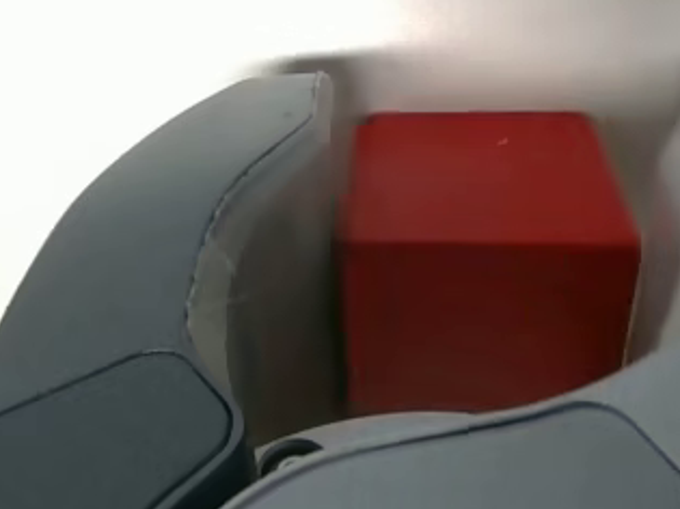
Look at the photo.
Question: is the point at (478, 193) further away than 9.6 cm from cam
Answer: yes

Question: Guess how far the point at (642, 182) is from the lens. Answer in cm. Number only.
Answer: 15.2

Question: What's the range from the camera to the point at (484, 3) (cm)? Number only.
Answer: 13.4

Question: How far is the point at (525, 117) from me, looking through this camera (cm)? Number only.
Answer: 14.4

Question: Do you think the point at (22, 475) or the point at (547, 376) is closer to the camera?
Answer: point at (22, 475)

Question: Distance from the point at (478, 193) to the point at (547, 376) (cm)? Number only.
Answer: 2.9

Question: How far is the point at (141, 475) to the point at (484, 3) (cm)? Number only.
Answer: 9.7

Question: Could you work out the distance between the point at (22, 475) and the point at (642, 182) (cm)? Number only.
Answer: 11.9

